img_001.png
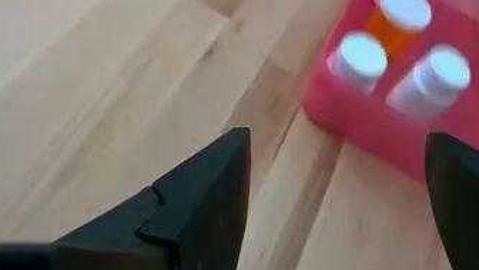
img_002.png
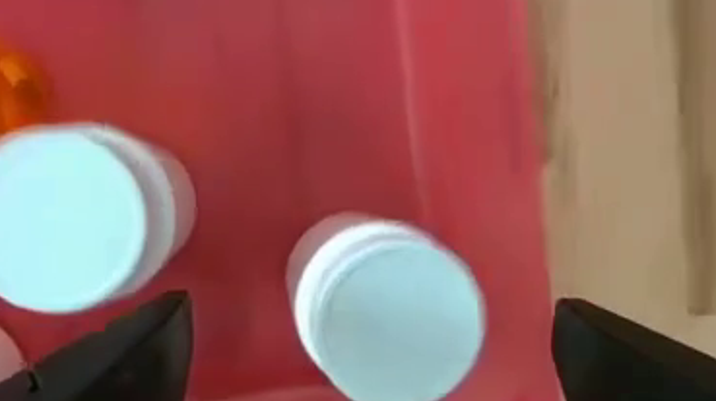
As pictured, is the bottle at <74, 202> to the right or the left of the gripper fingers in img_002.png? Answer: left
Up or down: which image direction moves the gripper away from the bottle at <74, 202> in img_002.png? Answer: down
